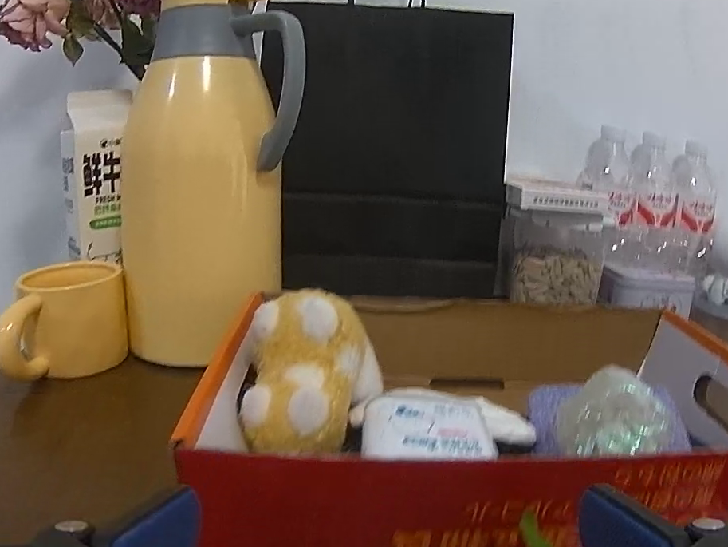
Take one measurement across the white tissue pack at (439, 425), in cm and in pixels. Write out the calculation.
Real span ≈ 5.9 cm
Edge pixels: (363, 425), (485, 425)
Apparent span = 485 - 363 = 122 px
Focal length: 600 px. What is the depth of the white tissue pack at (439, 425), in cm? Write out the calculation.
Depth = focal length × real span / apparent span = 600 × 5.9 / 122 = 29.0 cm
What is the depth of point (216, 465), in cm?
22.2
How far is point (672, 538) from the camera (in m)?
0.097
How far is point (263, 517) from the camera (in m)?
0.232
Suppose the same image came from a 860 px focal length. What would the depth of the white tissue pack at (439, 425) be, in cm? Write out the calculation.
Depth = focal length × real span / apparent span = 860 × 5.9 / 122 = 41.6 cm
